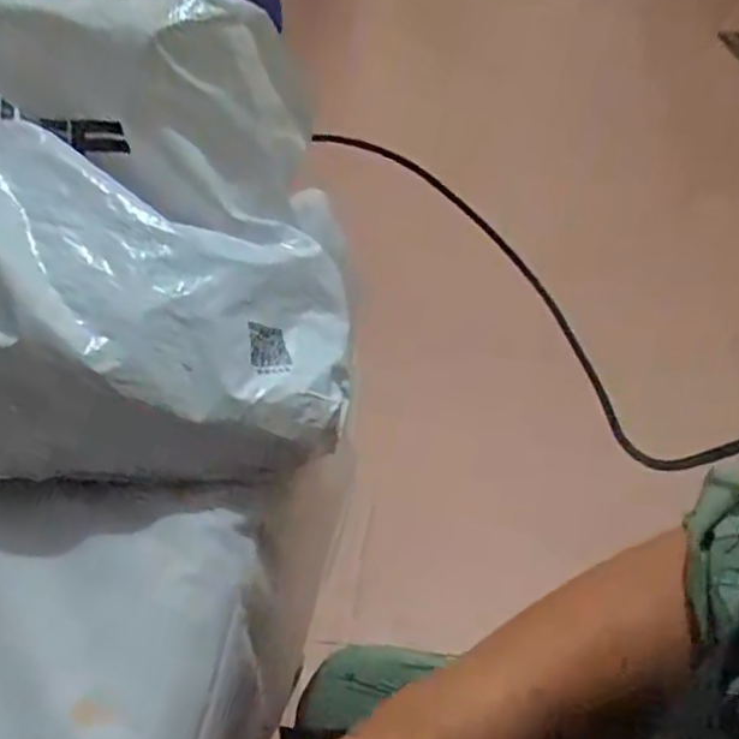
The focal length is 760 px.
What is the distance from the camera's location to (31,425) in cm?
40.3

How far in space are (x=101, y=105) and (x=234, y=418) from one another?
0.706 ft

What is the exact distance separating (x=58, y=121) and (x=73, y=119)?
0.049ft

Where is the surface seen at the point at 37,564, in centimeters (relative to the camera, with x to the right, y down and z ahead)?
(-18.0, 10.5, 39.9)

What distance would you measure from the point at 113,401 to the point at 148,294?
62mm

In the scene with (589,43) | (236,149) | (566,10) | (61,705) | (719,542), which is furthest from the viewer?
(236,149)

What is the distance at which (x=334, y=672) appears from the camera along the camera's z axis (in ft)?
1.60

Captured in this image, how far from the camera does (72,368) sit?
0.39m

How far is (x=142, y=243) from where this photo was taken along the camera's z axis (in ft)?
1.42

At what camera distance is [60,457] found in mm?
415

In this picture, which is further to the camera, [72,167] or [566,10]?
[72,167]

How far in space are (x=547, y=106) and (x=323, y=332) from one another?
21.0 cm

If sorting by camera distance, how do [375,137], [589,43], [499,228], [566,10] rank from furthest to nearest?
[499,228]
[375,137]
[589,43]
[566,10]

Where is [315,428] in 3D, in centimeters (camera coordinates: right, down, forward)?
(-3.2, 3.5, 44.1)

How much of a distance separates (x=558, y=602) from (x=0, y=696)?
26.8 cm

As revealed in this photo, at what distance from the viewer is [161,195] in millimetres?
472

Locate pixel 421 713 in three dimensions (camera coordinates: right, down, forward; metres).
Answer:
(0.019, 0.130, 0.280)

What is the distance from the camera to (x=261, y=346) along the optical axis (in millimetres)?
442

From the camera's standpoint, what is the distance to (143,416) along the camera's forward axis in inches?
16.11

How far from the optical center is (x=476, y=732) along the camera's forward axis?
10.82 inches

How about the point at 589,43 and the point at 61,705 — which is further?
the point at 589,43

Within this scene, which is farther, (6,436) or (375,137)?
(375,137)

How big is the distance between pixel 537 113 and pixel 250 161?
0.637ft
